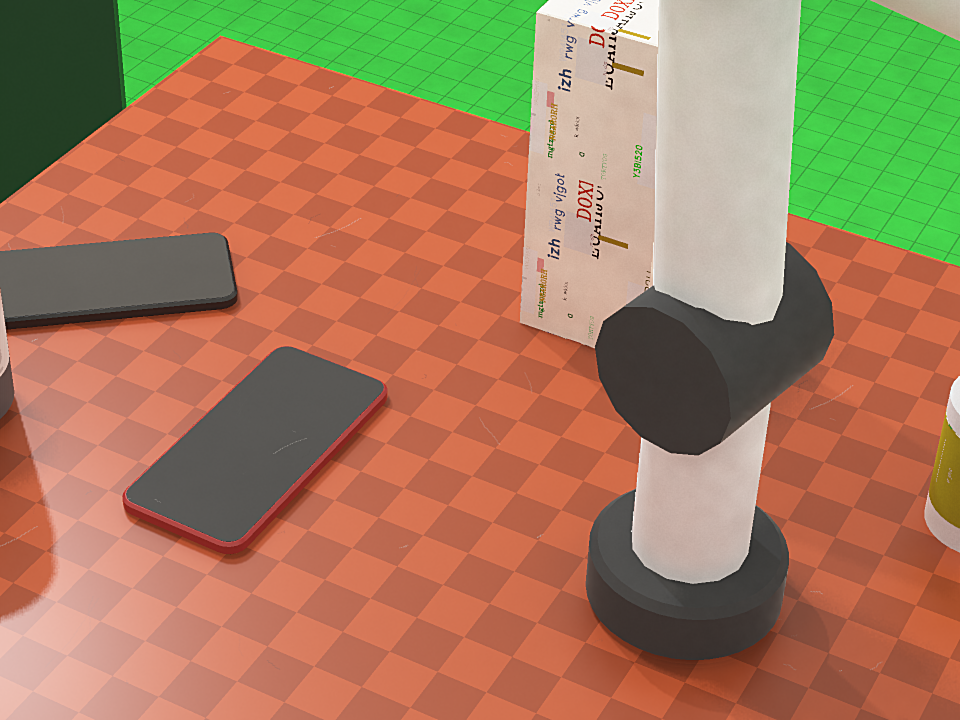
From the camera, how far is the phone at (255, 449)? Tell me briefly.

That's 1111mm.

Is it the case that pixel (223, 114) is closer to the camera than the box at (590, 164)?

No.

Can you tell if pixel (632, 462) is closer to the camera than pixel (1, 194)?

Yes.

